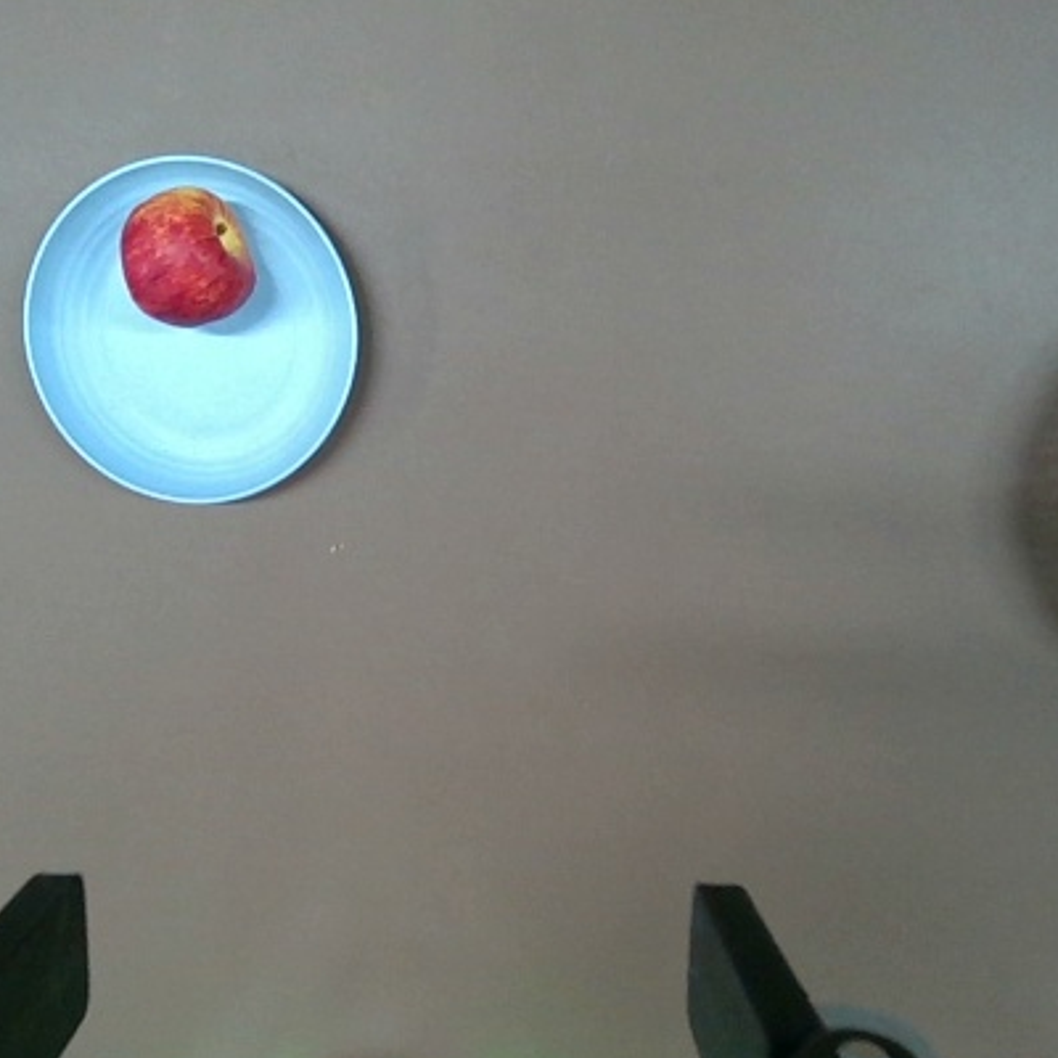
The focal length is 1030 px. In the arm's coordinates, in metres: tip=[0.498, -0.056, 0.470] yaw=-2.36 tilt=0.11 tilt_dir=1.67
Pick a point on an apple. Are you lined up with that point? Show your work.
Apple: pixel (191, 276)
Going straight down, the gripper lands at: (490, 523)
Offset right in the image ≈ -0.145 m
Offset up in the image ≈ 0.142 m
Image right, in the arm's axes = (cos(yaw), sin(yaw)) = (cos(-2.36), sin(-2.36)) = (-0.710, -0.704)
Image up, in the arm's axes = (-sin(yaw), cos(yaw)) = (0.704, -0.710)
Move = offset right · image right + offset up · image up = -0.145 · (-0.710, -0.704) + 0.142 · (0.704, -0.710) = (0.203, 0.001) m
New position = tip + move = (0.498, -0.056) + (0.203, 0.001) = (0.701, -0.055) m
Length of the move = √(0.203² + 0.001²) = 0.203 m
Lined up (within 0.02 m)? 0.203 ≥ 0.02, so no
